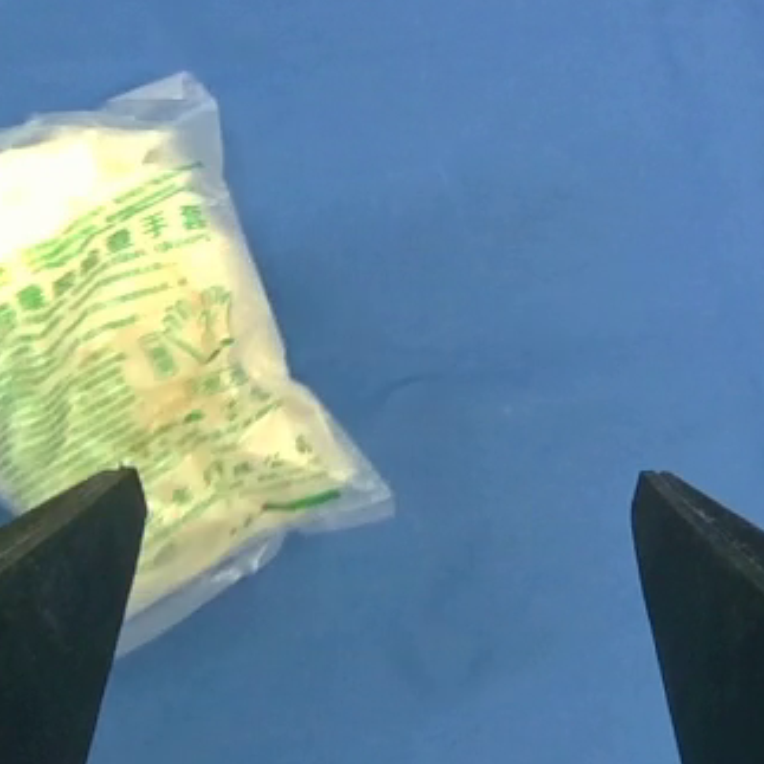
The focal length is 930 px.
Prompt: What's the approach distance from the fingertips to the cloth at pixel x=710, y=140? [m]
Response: 0.158

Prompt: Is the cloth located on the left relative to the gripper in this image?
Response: No

